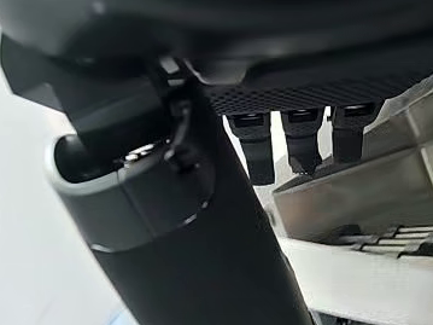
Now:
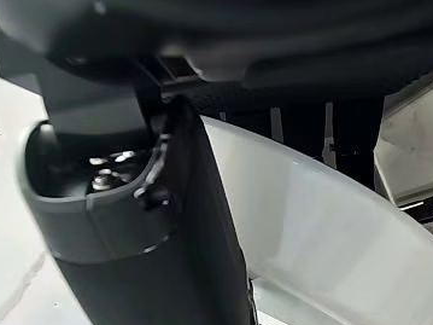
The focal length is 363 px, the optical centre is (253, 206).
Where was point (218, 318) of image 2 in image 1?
on the gripper
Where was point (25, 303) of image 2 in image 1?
hidden
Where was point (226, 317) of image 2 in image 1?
on the gripper
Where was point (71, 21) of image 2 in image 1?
on the gripper
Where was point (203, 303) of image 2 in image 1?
on the gripper
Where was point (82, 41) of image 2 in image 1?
on the gripper
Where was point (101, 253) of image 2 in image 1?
on the gripper
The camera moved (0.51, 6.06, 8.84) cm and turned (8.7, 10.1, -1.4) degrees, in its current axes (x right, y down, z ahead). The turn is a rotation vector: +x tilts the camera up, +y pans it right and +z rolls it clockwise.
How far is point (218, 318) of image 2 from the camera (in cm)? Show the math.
Match in image 1: it moves with the camera, so can't triangulate
Estimated depth: about 6.7 cm
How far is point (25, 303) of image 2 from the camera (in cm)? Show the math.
Match in image 1: hidden, so can't triangulate
Estimated depth: about 35.6 cm
